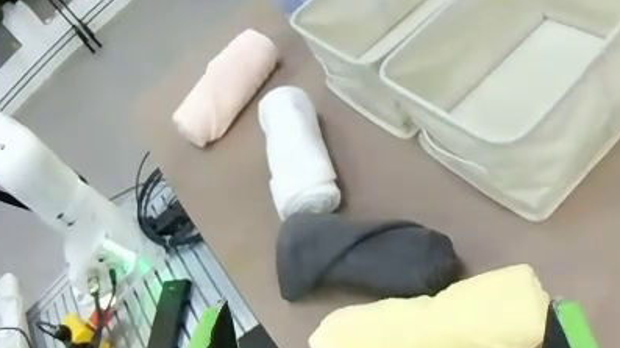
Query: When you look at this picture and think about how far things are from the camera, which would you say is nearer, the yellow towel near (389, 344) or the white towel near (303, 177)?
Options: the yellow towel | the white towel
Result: the yellow towel
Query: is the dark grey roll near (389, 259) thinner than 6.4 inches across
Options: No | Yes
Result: Yes
